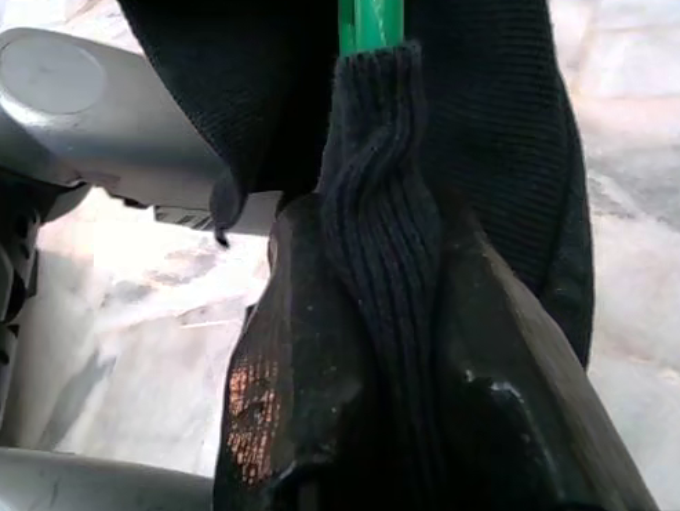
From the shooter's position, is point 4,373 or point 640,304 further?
point 640,304

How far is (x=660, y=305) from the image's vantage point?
2.559 ft

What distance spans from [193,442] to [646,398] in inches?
25.56

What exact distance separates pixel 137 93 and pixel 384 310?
28.7 cm

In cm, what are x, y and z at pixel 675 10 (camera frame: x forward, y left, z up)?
(95.5, -57.0, 41.7)

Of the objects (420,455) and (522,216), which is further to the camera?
(522,216)

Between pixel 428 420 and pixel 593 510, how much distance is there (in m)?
0.024

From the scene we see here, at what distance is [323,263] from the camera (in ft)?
0.212

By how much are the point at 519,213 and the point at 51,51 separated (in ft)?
0.922

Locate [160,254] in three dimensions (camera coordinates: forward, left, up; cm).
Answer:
(104.9, 34.2, 0.2)

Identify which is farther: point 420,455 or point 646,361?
point 646,361

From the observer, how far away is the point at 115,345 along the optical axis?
39.08 inches

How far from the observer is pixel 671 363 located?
0.744m

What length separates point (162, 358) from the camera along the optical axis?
0.953 m

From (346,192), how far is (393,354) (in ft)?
0.064

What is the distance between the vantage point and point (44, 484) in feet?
0.671

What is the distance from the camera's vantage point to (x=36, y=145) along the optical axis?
0.278 metres

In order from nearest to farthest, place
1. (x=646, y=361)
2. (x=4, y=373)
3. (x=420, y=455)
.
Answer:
(x=420, y=455) → (x=4, y=373) → (x=646, y=361)

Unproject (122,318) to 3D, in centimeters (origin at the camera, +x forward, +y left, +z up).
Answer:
(101.3, 40.2, -11.5)

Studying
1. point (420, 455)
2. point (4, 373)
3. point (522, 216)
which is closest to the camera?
point (420, 455)

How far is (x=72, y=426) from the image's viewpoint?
0.953 meters

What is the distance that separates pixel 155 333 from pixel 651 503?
0.984m

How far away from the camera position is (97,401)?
37.68 inches
